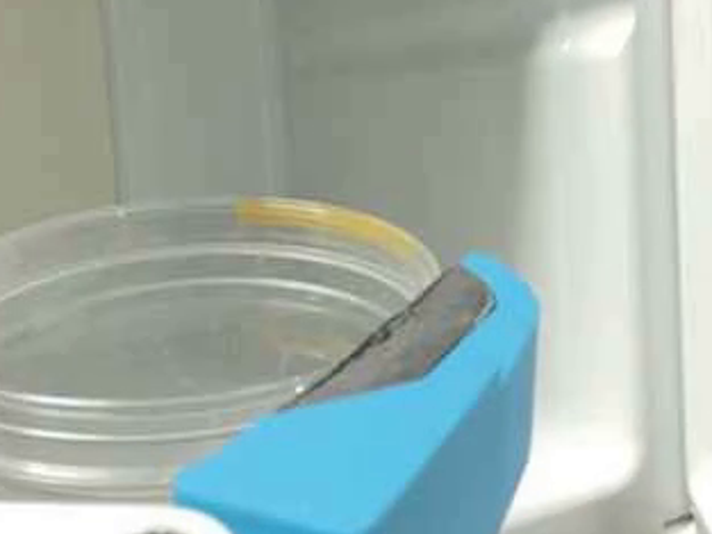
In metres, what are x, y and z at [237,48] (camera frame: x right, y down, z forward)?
(-0.052, -0.096, 0.452)

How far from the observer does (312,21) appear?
43.0cm

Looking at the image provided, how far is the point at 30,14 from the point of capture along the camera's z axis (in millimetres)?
416

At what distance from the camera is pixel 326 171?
441mm

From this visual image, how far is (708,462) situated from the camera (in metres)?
0.28

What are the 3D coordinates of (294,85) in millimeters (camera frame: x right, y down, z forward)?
(-27, -80, 452)

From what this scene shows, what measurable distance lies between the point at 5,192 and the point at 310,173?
0.398ft

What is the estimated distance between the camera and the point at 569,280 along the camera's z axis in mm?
305

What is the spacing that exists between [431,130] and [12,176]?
17.4 centimetres

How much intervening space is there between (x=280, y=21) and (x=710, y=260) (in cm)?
24.9

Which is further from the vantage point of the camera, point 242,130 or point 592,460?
point 242,130

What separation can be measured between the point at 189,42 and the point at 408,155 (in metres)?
0.12

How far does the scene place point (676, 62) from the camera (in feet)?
0.87

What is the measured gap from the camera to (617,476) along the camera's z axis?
0.29 metres

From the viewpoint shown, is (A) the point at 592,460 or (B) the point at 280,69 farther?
(B) the point at 280,69

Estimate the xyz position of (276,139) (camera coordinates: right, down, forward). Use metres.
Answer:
(-0.036, -0.058, 0.469)

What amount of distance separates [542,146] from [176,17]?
200 mm

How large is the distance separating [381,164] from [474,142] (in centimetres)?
6.7

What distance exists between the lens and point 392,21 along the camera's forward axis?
0.37 m

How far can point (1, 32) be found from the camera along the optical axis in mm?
414
